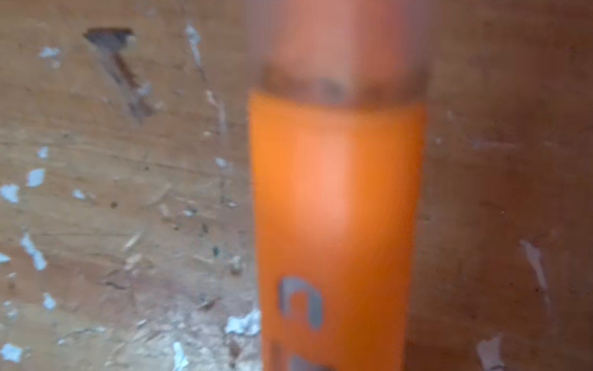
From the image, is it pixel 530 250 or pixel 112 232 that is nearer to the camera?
pixel 530 250

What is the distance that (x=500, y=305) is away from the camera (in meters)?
0.100

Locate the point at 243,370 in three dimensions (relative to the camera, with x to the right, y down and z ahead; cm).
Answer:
(-1.2, 4.0, 11.6)

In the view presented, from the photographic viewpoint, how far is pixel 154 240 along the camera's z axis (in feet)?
0.382

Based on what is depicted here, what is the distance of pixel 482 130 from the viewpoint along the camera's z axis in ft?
0.313

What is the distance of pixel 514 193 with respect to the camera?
96 millimetres

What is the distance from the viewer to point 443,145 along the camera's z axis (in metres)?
0.098

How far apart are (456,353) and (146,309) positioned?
0.230ft

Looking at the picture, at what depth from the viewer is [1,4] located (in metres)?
0.116

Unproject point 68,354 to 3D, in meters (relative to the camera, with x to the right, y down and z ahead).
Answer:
(-0.056, 0.039, 0.128)

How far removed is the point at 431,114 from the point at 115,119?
0.217 feet

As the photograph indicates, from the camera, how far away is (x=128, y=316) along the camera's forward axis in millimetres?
121

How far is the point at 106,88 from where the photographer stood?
113mm

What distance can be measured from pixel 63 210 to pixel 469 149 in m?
0.090

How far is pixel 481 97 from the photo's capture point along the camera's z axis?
9.5 cm

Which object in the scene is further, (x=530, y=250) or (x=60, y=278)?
(x=60, y=278)

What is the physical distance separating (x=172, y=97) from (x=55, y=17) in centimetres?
2.9

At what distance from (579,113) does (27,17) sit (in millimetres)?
112

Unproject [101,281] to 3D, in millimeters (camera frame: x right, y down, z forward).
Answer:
(-45, 21, 122)

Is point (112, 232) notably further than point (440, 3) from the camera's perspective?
Yes

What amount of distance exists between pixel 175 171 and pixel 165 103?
0.044ft
